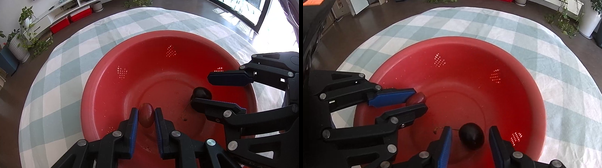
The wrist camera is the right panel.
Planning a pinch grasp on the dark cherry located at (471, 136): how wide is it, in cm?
2.3 centimetres
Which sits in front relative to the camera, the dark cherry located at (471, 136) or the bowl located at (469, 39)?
the dark cherry
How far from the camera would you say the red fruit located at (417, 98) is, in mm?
143 millimetres
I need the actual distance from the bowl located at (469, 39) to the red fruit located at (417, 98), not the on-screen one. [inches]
3.8 inches
